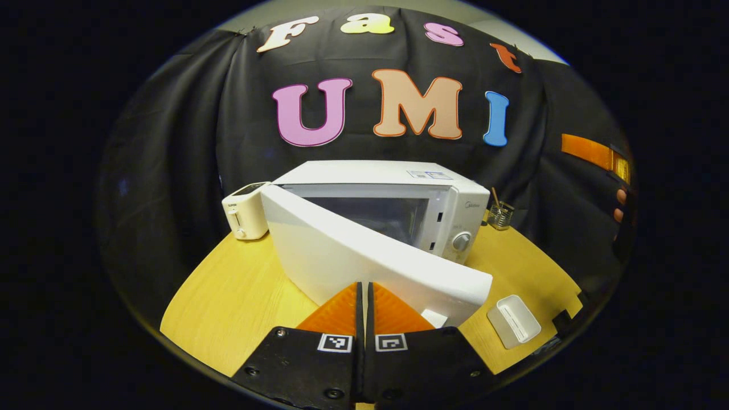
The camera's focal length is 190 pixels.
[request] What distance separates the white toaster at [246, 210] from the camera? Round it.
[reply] Approximately 45 cm.
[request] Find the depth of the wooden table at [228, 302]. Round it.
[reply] 26 cm, roughly.
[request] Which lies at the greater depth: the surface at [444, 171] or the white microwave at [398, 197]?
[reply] The surface at [444, 171] lies farther out.
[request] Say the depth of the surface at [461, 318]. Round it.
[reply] 10 cm, roughly.
